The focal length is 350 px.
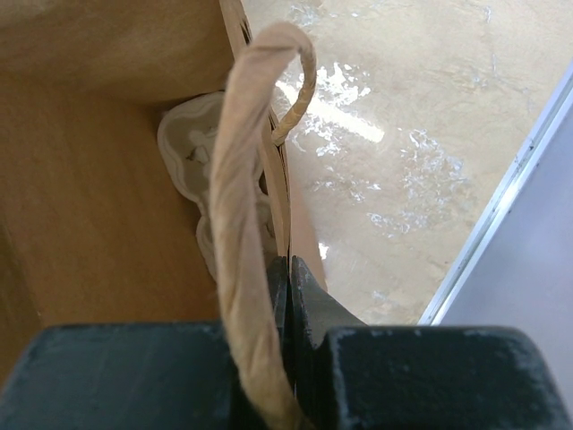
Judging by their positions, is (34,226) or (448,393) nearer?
(448,393)

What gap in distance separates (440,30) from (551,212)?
25.9 centimetres

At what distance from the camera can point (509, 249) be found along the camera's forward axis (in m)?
0.445

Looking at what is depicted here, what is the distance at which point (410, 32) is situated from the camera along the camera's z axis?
376 millimetres

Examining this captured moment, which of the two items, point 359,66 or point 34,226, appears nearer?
point 34,226

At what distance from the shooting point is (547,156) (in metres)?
0.417

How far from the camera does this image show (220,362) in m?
0.032

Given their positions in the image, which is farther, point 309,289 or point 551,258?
point 551,258

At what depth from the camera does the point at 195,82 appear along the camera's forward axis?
0.965 feet

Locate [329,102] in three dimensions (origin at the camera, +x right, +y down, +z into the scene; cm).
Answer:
(4.0, -13.2, 39.5)

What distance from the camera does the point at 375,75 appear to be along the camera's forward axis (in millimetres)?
387

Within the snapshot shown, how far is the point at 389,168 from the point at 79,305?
335mm

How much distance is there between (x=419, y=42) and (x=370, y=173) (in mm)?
149

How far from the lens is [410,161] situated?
0.409 meters

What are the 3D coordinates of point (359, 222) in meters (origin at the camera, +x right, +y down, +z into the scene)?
(0.080, 0.003, 0.428)

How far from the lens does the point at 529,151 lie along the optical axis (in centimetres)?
41.1

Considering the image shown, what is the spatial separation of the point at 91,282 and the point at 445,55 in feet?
1.307
